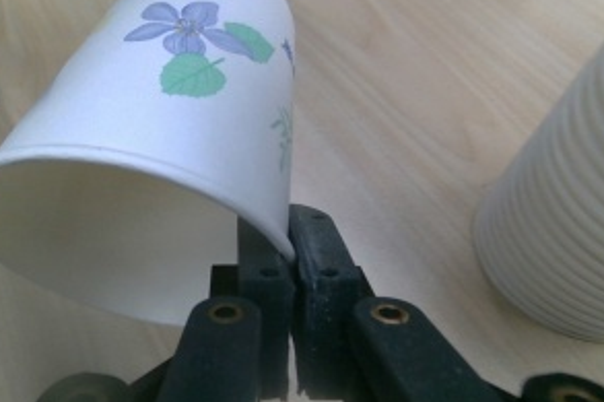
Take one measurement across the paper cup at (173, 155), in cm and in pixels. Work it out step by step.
Real span ≈ 6.0 cm
Edges: (68, 63), (291, 259)
Apparent span = sqrt((291 - 68)^2 + (259 - 63)^2) = 297 px
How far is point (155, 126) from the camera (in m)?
0.075
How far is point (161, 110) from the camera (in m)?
0.077
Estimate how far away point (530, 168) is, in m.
0.139
